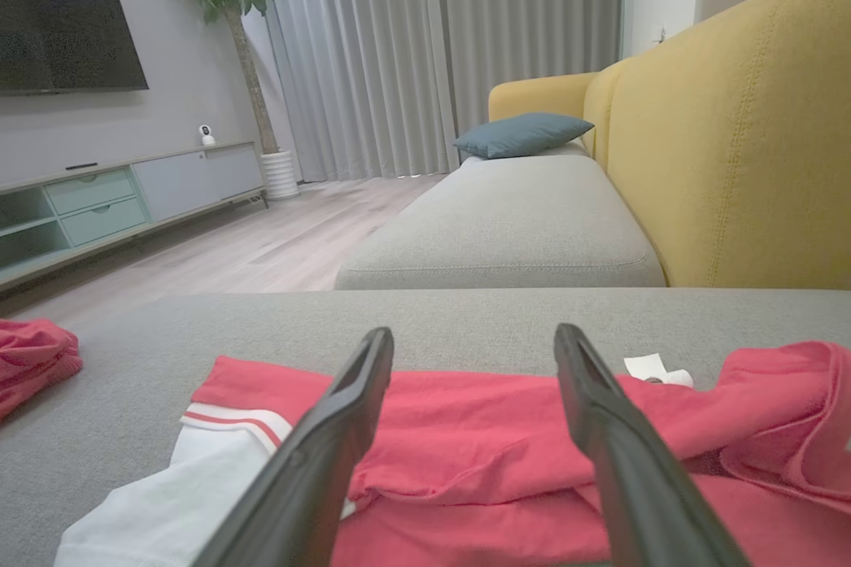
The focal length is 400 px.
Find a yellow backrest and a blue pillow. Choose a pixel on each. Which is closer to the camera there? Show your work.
Yellow backrest: at (795, 165), depth: about 43.5 cm
Blue pillow: at (523, 134), depth: about 160.8 cm
Depths: 43.5 < 160.8
Closer to the camera: yellow backrest
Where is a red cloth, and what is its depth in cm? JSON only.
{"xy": [473, 490], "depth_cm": 18.9}
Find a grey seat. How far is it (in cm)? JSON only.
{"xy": [89, 435], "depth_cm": 28.5}
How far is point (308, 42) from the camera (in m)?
3.480
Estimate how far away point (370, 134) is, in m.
3.727
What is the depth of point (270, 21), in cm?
345.2
